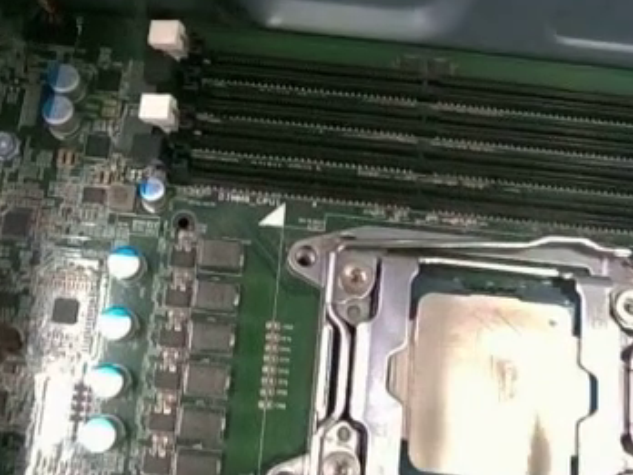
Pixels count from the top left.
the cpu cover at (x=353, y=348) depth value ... 176 mm
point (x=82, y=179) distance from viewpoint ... 184 mm
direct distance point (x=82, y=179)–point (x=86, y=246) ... 18 mm
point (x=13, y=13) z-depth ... 193 mm
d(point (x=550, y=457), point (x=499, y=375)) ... 22 mm
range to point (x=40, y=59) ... 190 mm
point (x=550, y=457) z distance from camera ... 173 mm
